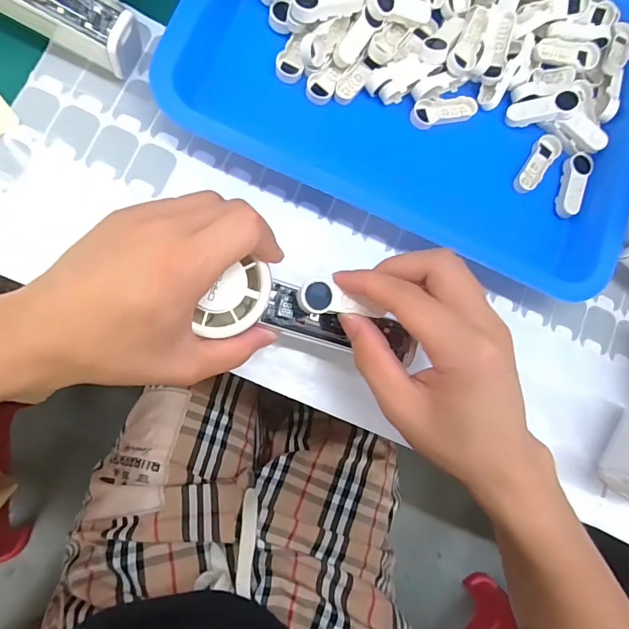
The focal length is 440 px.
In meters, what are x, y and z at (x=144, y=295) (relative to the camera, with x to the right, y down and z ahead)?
(-0.073, -0.008, 0.189)

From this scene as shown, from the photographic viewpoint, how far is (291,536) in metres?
0.429

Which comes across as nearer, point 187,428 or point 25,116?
point 25,116

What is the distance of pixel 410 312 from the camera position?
0.206m

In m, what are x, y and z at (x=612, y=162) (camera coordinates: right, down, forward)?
(0.222, -0.113, 0.327)

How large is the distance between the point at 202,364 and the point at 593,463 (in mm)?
283

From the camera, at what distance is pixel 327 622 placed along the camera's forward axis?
390 mm

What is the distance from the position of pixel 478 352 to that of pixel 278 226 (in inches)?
6.28

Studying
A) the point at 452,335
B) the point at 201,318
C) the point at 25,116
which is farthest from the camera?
the point at 25,116

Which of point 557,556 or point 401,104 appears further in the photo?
point 401,104

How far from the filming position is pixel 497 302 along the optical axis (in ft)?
1.053

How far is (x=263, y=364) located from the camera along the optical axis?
11.40 inches

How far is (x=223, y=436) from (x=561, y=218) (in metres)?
0.372

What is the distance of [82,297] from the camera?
0.192 m

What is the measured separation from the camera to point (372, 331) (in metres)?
0.229

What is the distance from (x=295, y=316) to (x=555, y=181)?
23.6 cm

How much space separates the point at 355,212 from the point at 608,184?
19.0 cm

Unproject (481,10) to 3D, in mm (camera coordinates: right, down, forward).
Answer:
(118, -215, 310)

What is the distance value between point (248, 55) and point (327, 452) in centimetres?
36.9

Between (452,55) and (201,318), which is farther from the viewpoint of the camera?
(452,55)

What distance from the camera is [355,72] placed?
1.036 ft

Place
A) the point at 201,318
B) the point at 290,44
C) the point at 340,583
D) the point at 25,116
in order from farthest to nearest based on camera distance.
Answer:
the point at 340,583 > the point at 290,44 > the point at 25,116 > the point at 201,318

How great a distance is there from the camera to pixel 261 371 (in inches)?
11.33
